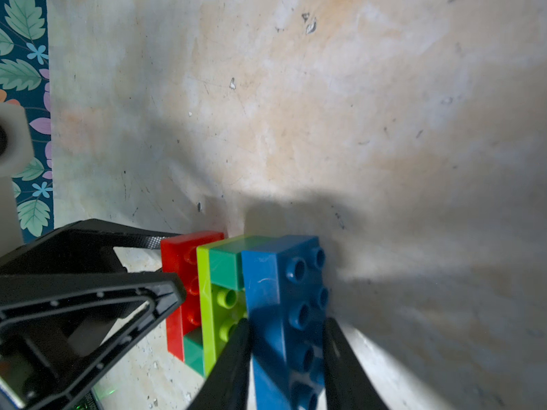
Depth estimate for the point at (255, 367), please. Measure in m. It's about 0.089 m away.
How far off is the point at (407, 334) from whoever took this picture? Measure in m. Roughly 0.088 m.
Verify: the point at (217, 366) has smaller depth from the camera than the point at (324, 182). Yes.
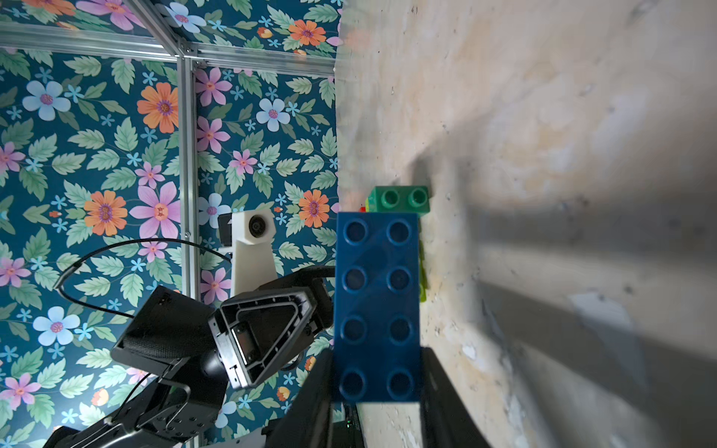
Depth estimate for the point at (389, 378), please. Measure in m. It's about 0.080 m away.
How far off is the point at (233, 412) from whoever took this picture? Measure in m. Roughly 0.666 m.
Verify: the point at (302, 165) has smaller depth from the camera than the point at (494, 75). No.
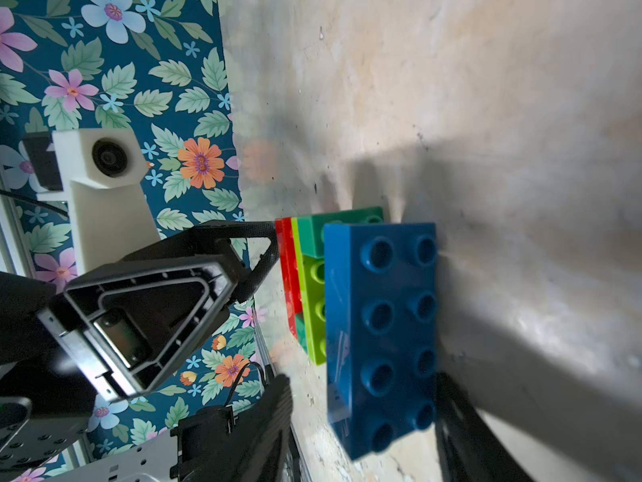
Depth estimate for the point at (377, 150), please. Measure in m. It's about 0.093 m away.
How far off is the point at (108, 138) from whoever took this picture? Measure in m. Roughly 0.175 m.
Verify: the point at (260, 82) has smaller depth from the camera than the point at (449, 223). No.
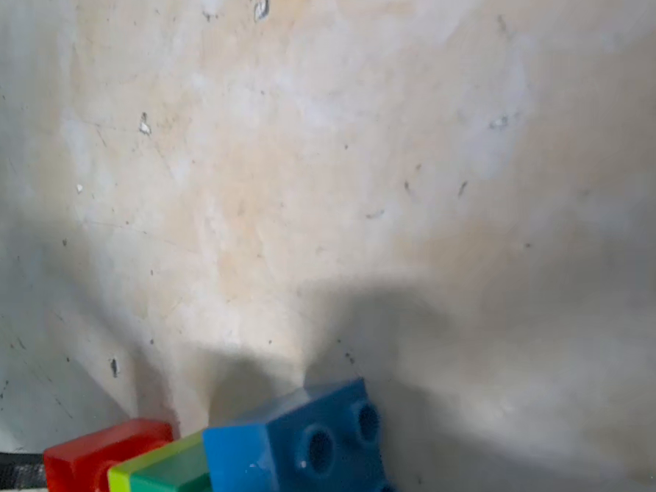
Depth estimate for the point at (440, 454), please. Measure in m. It's about 0.099 m away.
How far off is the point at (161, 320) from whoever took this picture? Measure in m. Roughly 0.154 m.
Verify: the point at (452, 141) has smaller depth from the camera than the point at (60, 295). Yes.
